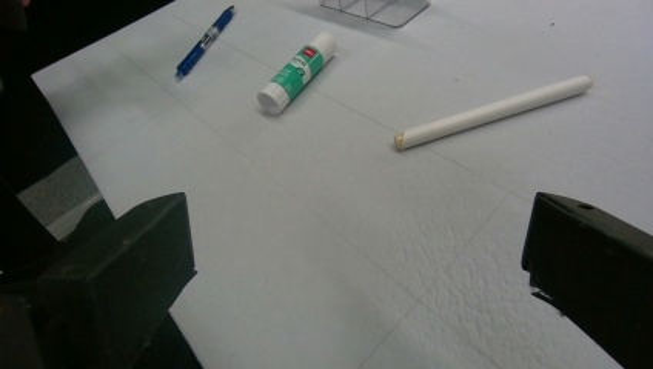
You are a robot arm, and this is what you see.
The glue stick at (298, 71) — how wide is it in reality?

0.024 m

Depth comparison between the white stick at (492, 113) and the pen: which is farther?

the pen

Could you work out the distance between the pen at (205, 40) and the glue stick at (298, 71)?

0.171 m

